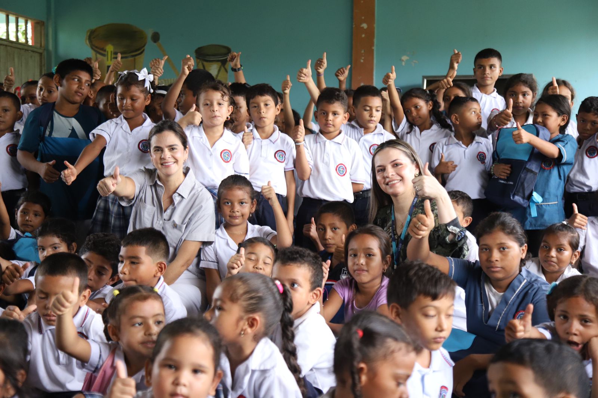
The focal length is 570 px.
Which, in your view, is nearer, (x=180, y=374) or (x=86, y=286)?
(x=180, y=374)

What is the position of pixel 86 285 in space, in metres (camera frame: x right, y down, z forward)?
(-0.88, 0.36, 2.37)

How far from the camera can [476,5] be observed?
6879 mm

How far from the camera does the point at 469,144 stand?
3.84 metres

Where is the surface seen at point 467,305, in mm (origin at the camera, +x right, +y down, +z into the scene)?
(689, 438, 2330)

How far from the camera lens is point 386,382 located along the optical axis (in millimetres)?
1471

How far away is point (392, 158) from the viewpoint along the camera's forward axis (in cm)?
272

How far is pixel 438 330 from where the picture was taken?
1.88 meters

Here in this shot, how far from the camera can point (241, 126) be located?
157 inches

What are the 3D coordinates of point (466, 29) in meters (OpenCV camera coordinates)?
(2.04, -2.07, 6.93)

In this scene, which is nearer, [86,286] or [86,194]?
[86,286]

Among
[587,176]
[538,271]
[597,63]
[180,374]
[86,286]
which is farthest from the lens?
[597,63]

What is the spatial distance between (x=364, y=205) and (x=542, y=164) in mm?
1171

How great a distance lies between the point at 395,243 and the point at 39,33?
720cm

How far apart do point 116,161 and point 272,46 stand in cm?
460

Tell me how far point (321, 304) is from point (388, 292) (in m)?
0.52

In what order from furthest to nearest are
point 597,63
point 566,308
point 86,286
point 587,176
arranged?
point 597,63 > point 587,176 > point 86,286 > point 566,308

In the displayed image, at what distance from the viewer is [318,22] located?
740 cm

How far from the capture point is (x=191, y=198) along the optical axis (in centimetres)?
302

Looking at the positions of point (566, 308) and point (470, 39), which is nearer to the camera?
point (566, 308)

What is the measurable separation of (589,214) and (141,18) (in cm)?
644

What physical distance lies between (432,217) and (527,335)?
611 mm

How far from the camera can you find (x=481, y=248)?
7.68 ft
